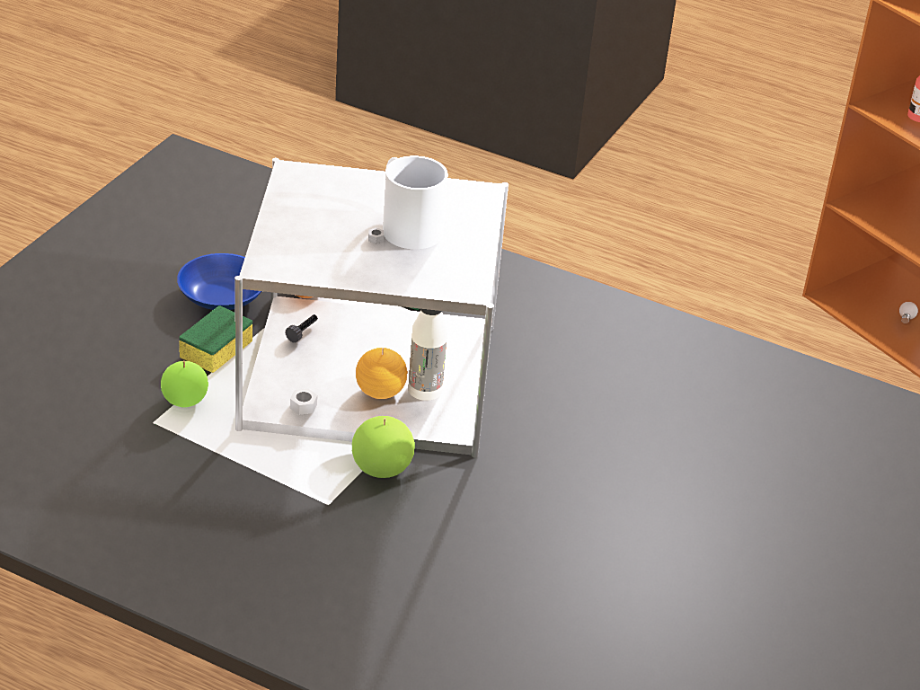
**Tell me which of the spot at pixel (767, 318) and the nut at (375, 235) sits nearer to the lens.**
The nut at (375, 235) is closest.

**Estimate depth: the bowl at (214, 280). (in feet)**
Somewhere near 8.8 feet.

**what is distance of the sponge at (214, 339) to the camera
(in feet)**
8.3 feet, roughly.

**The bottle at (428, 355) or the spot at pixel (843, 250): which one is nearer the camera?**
It's the bottle at (428, 355).

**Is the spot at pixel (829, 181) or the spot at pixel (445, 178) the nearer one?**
The nearer one is the spot at pixel (445, 178).

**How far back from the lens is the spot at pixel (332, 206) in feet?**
Approximately 8.0 feet.

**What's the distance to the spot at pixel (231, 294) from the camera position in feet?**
The camera is 8.7 feet from the spot at pixel (231, 294).

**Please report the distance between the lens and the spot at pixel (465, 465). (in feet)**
The depth is 7.9 feet.

